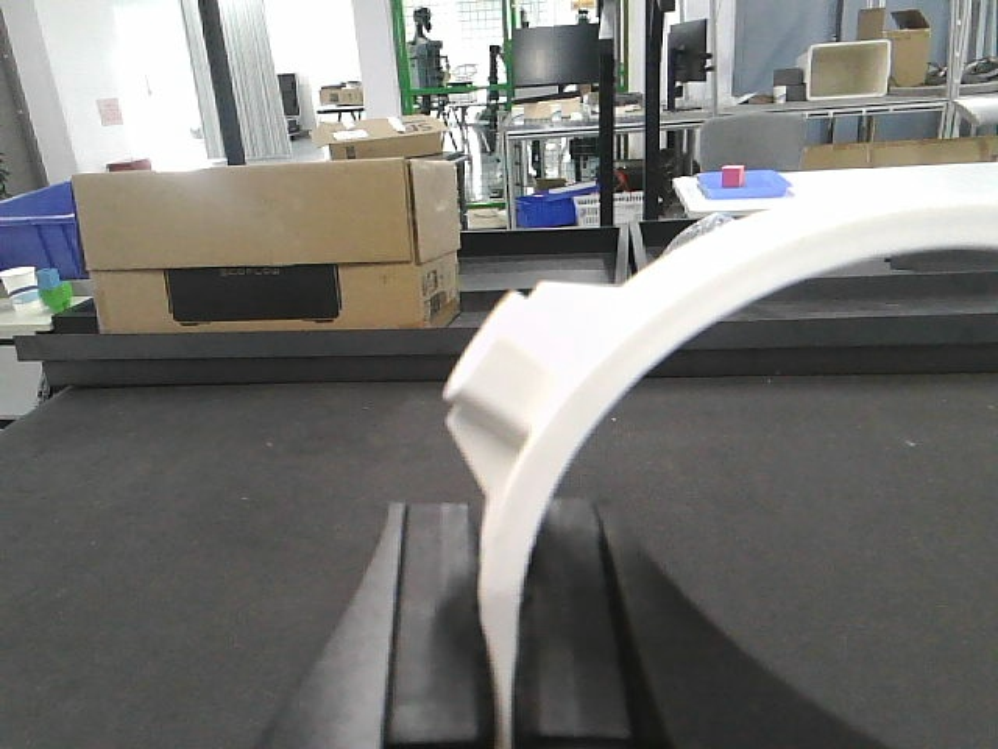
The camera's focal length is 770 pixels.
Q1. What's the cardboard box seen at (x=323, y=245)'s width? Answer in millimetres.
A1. 216 mm.

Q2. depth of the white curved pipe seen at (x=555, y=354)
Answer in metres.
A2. 0.087 m.

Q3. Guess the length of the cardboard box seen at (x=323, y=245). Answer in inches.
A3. 19.6 in.

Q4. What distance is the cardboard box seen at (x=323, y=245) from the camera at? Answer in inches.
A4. 38.9 in.

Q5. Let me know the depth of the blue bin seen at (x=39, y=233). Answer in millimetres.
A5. 1607 mm.

